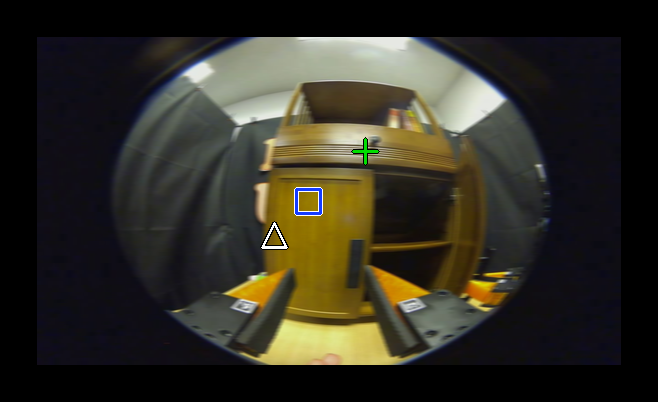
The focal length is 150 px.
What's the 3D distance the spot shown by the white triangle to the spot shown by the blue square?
15 centimetres
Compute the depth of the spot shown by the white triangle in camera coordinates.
38 centimetres
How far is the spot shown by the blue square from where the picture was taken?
38 centimetres
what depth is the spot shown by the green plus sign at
36 centimetres
